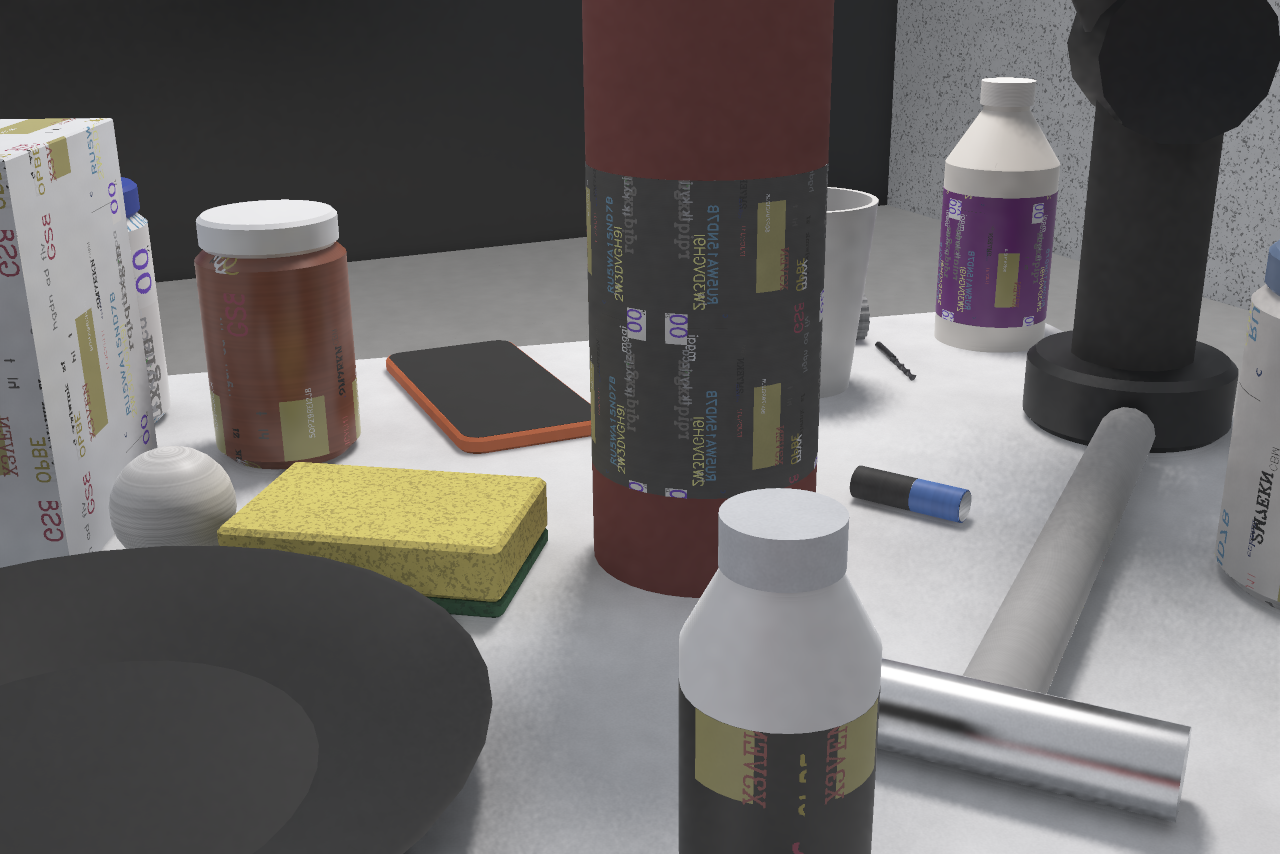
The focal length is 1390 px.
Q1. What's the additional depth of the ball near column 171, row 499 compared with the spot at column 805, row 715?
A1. 20.8 centimetres

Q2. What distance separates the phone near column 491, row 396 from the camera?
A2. 71.2 centimetres

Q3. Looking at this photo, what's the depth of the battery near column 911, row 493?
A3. 58.1 centimetres

